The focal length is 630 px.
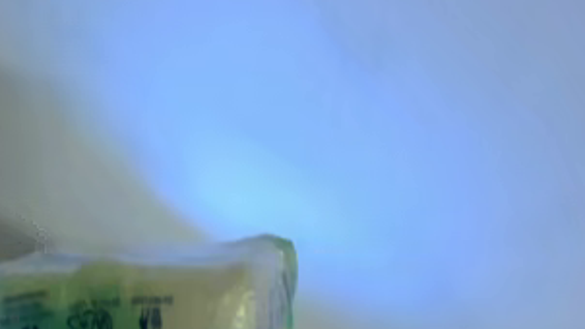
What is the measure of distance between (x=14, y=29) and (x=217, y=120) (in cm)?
6.7

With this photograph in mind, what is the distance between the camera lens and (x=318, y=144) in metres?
0.196

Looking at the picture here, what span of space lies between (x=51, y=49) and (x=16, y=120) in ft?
0.110

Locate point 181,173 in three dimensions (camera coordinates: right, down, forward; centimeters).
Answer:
(-3.7, 0.3, 20.8)

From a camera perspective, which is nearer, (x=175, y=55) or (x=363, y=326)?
(x=175, y=55)

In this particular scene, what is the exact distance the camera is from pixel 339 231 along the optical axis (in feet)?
0.714

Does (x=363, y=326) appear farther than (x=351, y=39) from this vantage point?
Yes

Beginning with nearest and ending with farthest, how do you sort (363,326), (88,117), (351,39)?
1. (351,39)
2. (88,117)
3. (363,326)

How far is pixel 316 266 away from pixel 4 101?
0.122 meters

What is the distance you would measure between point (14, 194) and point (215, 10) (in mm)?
110

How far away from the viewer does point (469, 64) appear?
0.176 metres

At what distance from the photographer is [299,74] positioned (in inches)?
7.15

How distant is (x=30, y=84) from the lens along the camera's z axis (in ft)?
0.627

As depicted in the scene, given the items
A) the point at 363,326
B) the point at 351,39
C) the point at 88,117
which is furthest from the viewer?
the point at 363,326

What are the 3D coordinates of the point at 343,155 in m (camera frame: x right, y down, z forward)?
(0.015, -0.002, 0.198)

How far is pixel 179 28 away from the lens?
17.5 cm

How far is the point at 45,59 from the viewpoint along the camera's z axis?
185mm

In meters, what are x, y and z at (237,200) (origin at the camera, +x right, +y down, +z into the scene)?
(-0.019, 0.012, 0.213)

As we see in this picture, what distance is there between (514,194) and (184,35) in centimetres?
10.7

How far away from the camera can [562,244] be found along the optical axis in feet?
0.696

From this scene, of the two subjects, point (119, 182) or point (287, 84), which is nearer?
point (287, 84)

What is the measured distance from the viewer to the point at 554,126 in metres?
0.186

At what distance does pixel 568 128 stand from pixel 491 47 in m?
0.034
